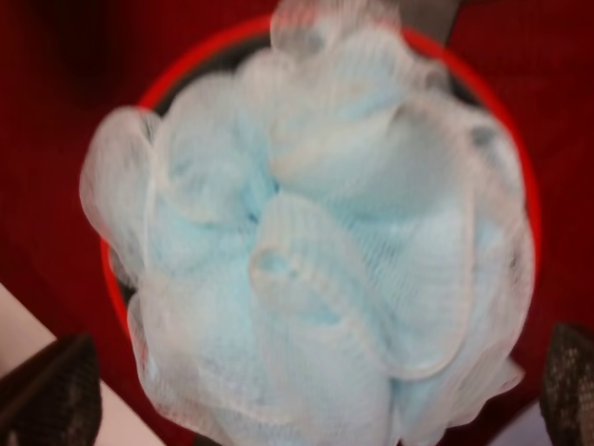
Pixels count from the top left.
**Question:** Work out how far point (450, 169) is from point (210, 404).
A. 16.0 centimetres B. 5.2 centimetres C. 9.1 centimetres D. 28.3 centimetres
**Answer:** C

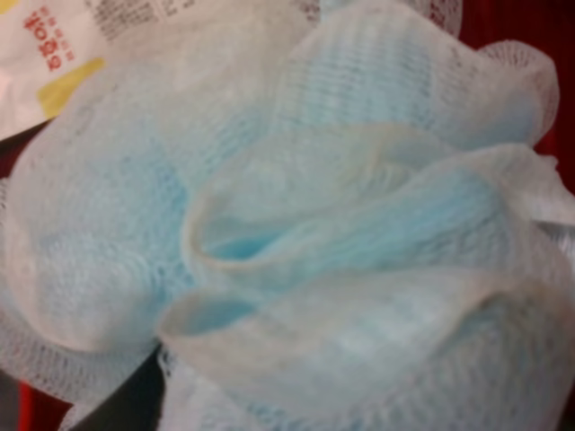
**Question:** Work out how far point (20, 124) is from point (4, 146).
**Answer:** 1.4 centimetres.

